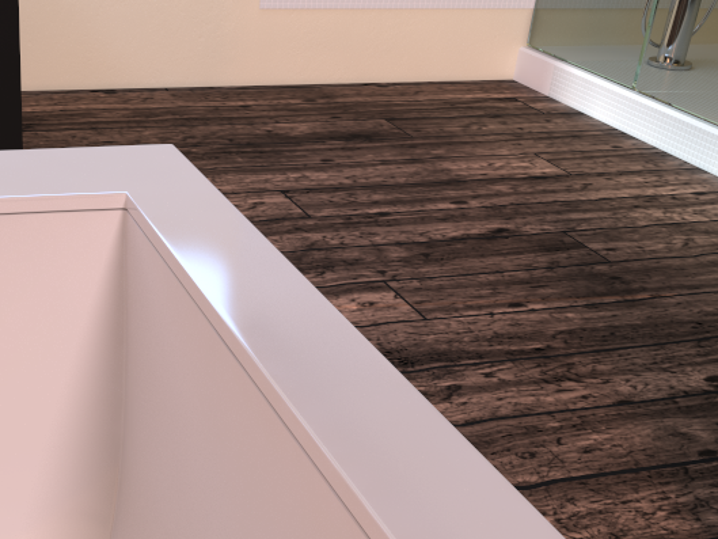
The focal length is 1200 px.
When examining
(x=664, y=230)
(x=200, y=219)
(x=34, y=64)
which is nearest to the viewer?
(x=200, y=219)

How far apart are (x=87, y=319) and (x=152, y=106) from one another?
2886 millimetres

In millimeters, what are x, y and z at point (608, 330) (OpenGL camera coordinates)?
(521, -131, -2576)

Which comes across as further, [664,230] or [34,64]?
[34,64]

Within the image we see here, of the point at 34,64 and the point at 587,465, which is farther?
the point at 34,64

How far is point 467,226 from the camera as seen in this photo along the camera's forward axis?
3103mm

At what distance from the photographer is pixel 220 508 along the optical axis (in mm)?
884

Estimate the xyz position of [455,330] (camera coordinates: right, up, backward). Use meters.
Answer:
(0.20, -0.13, -2.50)

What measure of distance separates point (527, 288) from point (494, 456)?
0.78 metres

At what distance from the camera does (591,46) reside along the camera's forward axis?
4.30 meters

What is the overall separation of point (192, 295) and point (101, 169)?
0.91 ft

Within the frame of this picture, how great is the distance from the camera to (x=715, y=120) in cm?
376

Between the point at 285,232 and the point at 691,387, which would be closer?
the point at 691,387

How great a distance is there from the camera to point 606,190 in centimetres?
349

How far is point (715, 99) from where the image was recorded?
3.76 metres

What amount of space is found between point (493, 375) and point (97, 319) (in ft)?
4.35

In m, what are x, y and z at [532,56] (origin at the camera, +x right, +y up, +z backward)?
(0.63, 0.77, -4.58)

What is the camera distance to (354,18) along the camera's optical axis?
4.33 meters

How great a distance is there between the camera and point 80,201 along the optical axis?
1.07 m

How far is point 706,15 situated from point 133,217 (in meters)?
3.07

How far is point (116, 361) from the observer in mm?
1119

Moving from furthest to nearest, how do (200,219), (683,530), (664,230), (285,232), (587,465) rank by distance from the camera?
(664,230)
(285,232)
(587,465)
(683,530)
(200,219)

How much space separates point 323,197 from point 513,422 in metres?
1.21
